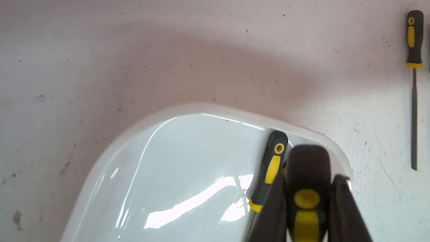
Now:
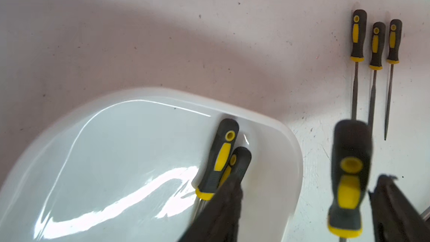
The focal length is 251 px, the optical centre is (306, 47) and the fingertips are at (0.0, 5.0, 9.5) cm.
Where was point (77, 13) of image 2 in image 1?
[142, 36]
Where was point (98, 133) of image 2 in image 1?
[163, 143]
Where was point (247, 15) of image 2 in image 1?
[292, 27]
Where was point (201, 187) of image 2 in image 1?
[254, 199]
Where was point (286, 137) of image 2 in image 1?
[333, 153]
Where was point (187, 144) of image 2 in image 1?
[239, 155]
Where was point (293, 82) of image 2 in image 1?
[343, 93]
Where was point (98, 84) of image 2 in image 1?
[161, 99]
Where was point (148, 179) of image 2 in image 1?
[205, 185]
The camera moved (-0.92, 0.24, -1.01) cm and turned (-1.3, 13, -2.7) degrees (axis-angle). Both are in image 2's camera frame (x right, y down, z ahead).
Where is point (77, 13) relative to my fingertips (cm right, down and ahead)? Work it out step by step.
In image 1: (142, 36)
Lens distortion: small
Without the rotation = (142, 36) rotated by (1.3, -13, 2.7) degrees = (45, 16)
Shift in x = 45 - 77 = -32 px
Pixels from centre = 45 - 306 = -261 px
Depth = (focal length · move right - pixels from centre · move ahead) / shift = (251 · (-0.92) - (-261) · (-1.01)) / (-32) = (-230.92 - 263.61) / (-32) = -494.53 / (-32) = 15.5 cm
Right of the camera = (x - centre x) · depth / focal length = (77 - 306) · 15.5 / 251 = -14.1 cm
Down from the camera = (y - centre y) · depth / focal length = (13 - 47) · 15.5 / 251 = -2.1 cm
From the fingertips = (right, down, depth) - fingertips = (-14.1, -2.1, 15.5) - (0.0, 5.0, 9.5) = (-14.1, -7.1, 6.0) cm
Between the fingers? no
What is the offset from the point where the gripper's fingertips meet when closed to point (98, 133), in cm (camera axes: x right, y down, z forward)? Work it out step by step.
In image 1: (163, 143)
Lens distortion: small
Without the rotation = (163, 143) rotated by (1.3, -13, 2.7) degrees = (71, 144)
Shift in x = 71 - 98 = -27 px
Pixels from centre = 71 - 306 = -235 px
Depth = (focal length · move right - pixels from centre · move ahead) / shift = (251 · (-0.92) - (-235) · (-1.01)) / (-27) = (-230.92 - 237.35) / (-27) = -468.27 / (-27) = 17.3 cm
Right of the camera ≈ -14.4 cm
Down from the camera ≈ 5.6 cm
From the fingertips = (right, down, depth) - fingertips = (-14.4, 5.6, 17.3) - (0.0, 5.0, 9.5) = (-14.4, 0.6, 7.8) cm
Between the fingers? no
